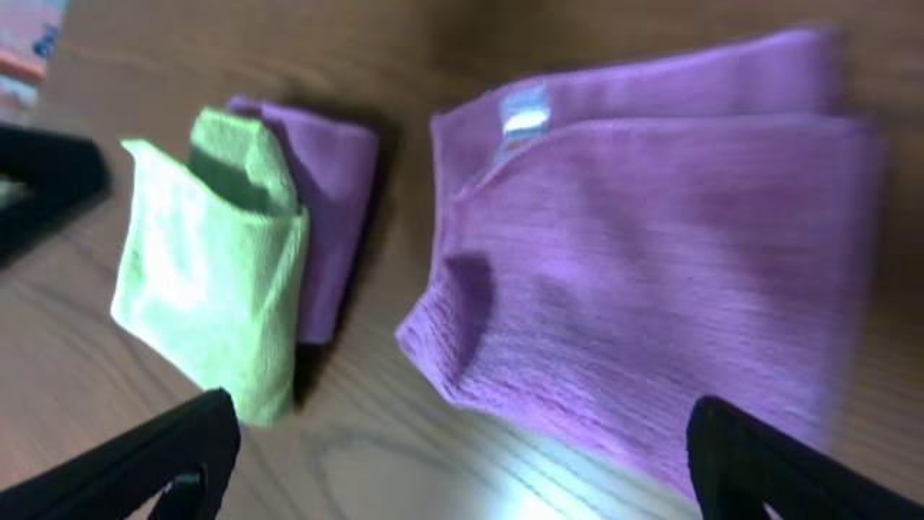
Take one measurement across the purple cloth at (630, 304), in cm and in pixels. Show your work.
Physical size ≈ 15.6 cm
Edges: (606, 452), (672, 58)
Size in the image = √((672 − 606)² + (452 − 58)²) = 399 px
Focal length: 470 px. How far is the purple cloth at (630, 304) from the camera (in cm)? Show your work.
Distance = focal length × physical size ÷ size in the image = 470 × 15.6 ÷ 399 = 18.4 cm
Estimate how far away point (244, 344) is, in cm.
25.3
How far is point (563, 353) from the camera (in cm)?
17.8
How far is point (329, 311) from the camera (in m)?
0.267
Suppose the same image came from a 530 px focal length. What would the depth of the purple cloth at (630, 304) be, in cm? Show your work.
Distance = focal length × physical size ÷ size in the image = 530 × 15.6 ÷ 399 = 20.7 cm
